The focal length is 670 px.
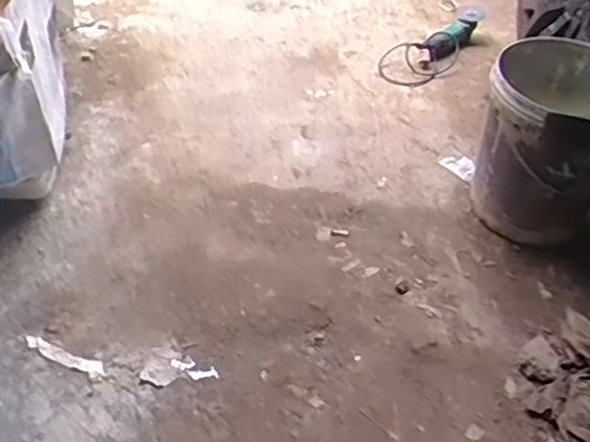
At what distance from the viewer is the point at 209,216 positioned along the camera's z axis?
1.50m

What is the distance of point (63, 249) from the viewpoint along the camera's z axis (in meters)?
1.39

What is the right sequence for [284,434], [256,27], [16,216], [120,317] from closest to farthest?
[284,434]
[120,317]
[16,216]
[256,27]

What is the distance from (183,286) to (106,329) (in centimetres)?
16.7

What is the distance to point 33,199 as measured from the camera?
57.47 inches

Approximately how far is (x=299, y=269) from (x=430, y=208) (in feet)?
1.18

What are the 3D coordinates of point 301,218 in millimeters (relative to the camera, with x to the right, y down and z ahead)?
(14, -5, 1497)

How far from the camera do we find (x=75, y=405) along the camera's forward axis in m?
1.13

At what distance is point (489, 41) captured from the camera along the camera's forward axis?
1.98 m

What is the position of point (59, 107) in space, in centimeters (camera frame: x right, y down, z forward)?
(-55.3, -26.7, 159.6)

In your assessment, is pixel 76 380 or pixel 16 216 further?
pixel 16 216

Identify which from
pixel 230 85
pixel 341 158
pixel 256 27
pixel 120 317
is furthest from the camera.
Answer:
pixel 256 27

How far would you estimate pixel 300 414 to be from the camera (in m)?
1.15

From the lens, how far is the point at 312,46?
2.02 meters

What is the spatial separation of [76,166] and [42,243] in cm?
25.4

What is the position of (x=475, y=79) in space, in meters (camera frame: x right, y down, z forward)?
(0.500, -0.393, 1.854)

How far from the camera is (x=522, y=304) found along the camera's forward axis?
1.34m

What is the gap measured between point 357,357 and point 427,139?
2.196 feet

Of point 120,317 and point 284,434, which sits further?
point 120,317

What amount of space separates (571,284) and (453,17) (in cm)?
100.8

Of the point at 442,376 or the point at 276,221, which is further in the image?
the point at 276,221

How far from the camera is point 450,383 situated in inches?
46.92

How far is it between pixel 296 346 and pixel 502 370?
378mm
